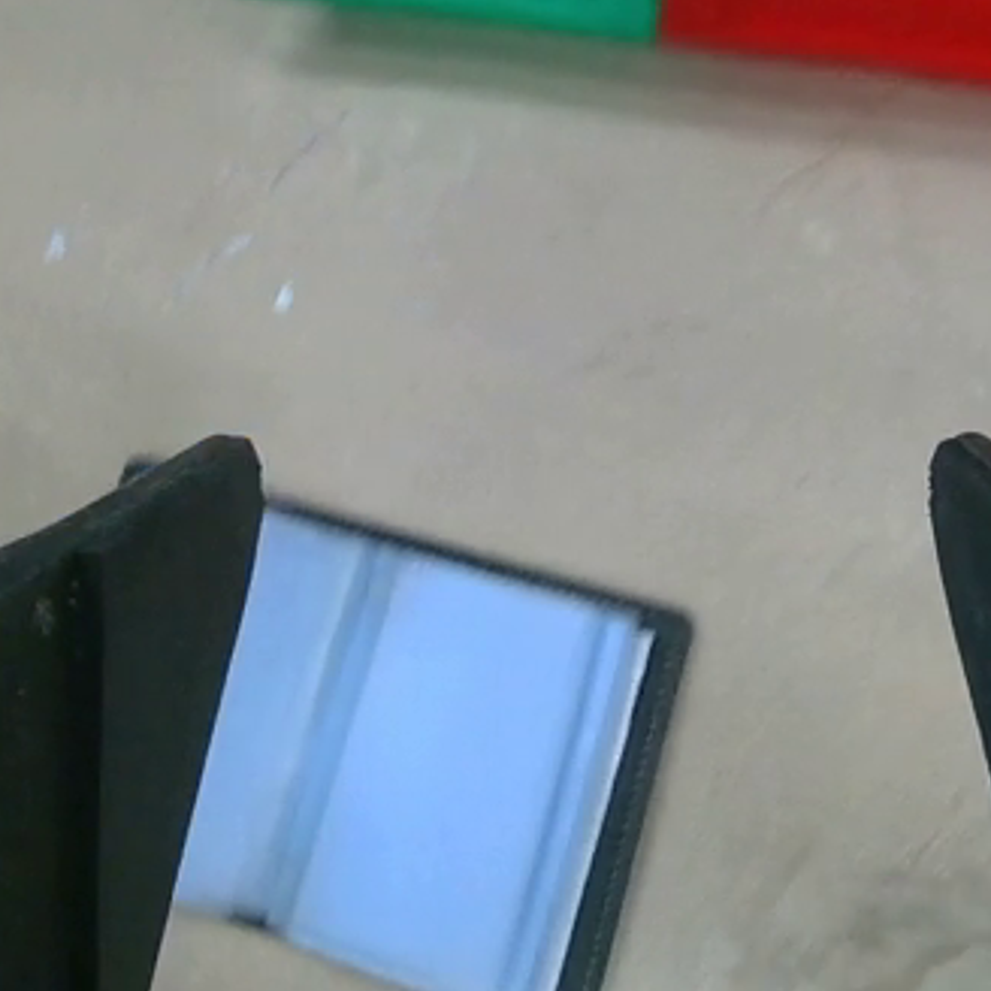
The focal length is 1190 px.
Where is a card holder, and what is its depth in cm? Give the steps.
Pixel: (439, 729)
Opposite edges: (376, 974), (482, 561)
Size in the image = √((482 − 376)² + (974 − 561)²) = 426 px
Actual size ≈ 10.4 cm
Depth = focal length × actual size / size in the image = 1190 × 10.4 / 426 = 29.1 cm
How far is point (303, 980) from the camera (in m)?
0.29
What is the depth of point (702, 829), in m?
0.30
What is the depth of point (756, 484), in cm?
31.6
